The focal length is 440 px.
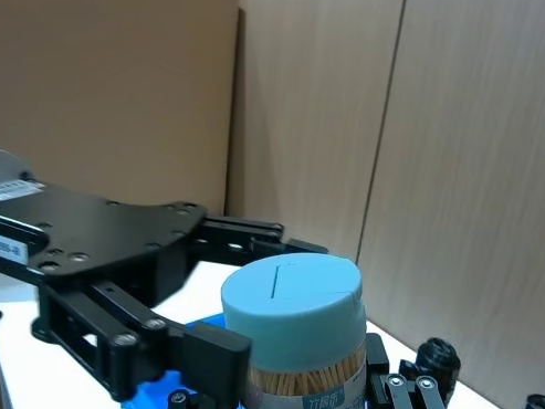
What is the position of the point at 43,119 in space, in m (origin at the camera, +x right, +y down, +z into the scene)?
(-0.378, -0.140, 0.734)

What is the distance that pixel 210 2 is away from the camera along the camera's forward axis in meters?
0.847

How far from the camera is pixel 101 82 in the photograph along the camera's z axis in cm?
77.0

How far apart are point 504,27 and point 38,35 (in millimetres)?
664

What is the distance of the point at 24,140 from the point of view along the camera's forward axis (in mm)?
727

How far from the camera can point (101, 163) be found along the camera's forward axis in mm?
816

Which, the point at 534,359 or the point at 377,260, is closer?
the point at 534,359

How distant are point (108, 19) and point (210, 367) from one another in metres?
0.766

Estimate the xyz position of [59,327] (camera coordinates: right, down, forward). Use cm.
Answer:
(-6.4, 3.7, 13.0)

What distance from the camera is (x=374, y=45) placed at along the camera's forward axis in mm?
651

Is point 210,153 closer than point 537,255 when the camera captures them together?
No

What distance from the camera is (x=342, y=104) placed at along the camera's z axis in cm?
71.4

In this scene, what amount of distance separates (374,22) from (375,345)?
0.601 metres

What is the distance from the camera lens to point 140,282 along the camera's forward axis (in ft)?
0.510

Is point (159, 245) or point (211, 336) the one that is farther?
point (159, 245)

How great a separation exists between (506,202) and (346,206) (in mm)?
266

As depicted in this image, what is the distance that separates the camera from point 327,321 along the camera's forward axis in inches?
4.78

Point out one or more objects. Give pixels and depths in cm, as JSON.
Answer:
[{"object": "cotton swabs", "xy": [294, 316], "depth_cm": 11.8}]
